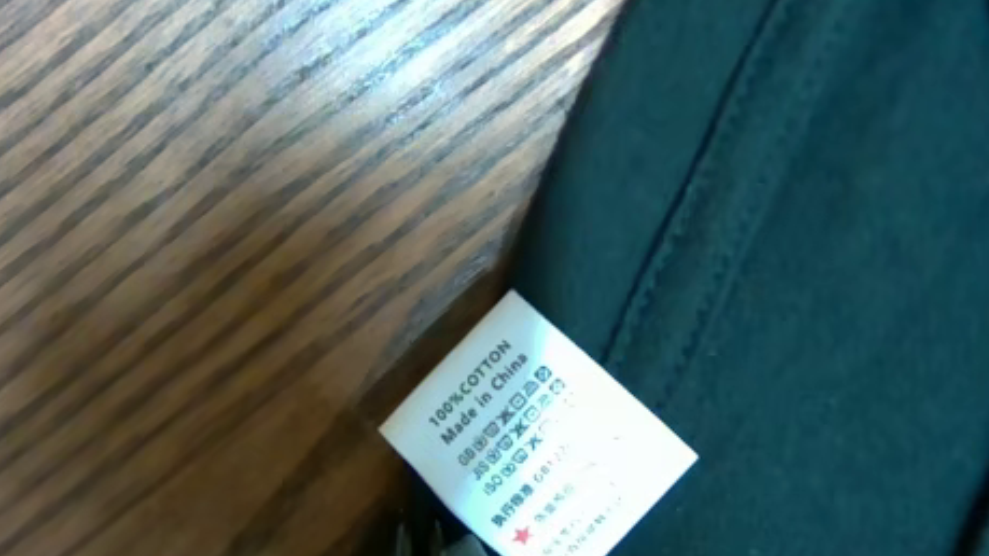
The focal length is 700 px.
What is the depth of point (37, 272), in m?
0.090
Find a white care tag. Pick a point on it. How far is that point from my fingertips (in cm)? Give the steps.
Where the fingertips would meet: pixel (414, 545), depth ≈ 9.5 cm
White care tag: pixel (541, 453), depth ≈ 9.2 cm
Ahead = object depth - fingertip depth = 9.2 - 9.5 = -0.3 cm
Right of the fingertips ≈ 1.7 cm
Down from the fingertips ≈ -1.3 cm
Straight-line distance = √(ahead² + right² + down²) = √((-0.3)² + 1.7² + (-1.3)²) = 2.2 cm
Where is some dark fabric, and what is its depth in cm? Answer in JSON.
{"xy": [815, 251], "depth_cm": 9.6}
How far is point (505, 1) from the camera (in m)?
0.090
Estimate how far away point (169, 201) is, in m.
0.090
